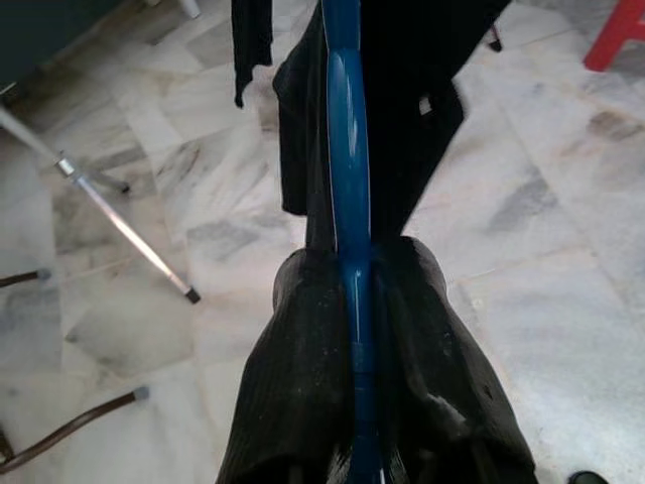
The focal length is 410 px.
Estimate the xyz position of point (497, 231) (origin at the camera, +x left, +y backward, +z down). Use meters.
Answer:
(-0.361, -0.867, -0.018)

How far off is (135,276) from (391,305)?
1.009 m

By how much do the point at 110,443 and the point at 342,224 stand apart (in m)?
0.916

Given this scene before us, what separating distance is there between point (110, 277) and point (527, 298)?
0.927m

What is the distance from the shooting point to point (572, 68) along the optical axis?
40.99 inches

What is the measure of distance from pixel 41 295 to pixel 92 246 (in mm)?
159

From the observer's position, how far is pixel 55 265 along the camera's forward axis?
1019mm

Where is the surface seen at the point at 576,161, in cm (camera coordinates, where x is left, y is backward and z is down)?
(-56.0, -91.4, -17.5)

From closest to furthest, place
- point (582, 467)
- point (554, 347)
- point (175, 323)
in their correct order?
point (582, 467)
point (554, 347)
point (175, 323)

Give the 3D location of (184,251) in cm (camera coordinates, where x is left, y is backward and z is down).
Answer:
(34.0, -97.3, 2.8)

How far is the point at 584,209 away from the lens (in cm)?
86.3

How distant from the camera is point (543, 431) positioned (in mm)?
684

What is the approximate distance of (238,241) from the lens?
961 millimetres

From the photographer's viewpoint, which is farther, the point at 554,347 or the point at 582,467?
the point at 554,347

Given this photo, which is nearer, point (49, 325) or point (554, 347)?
point (554, 347)

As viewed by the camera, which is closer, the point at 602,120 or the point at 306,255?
the point at 306,255

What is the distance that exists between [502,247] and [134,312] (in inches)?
32.11

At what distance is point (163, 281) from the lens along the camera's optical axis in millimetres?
942

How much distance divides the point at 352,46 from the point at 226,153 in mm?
1065

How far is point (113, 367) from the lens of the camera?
863 millimetres

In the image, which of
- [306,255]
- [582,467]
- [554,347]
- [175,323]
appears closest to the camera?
[306,255]

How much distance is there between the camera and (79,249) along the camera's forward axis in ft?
3.384

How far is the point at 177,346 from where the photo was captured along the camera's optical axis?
34.01 inches
